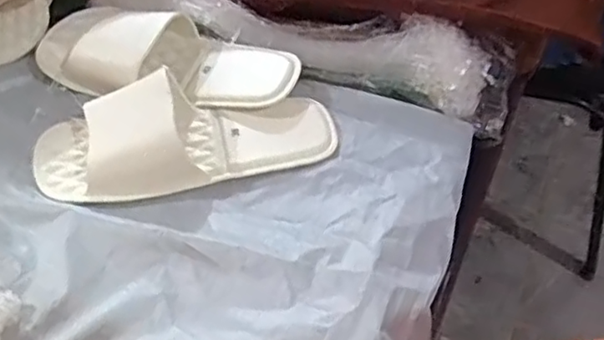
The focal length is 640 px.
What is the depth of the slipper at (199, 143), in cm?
58.2
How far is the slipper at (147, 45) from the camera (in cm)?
65.2
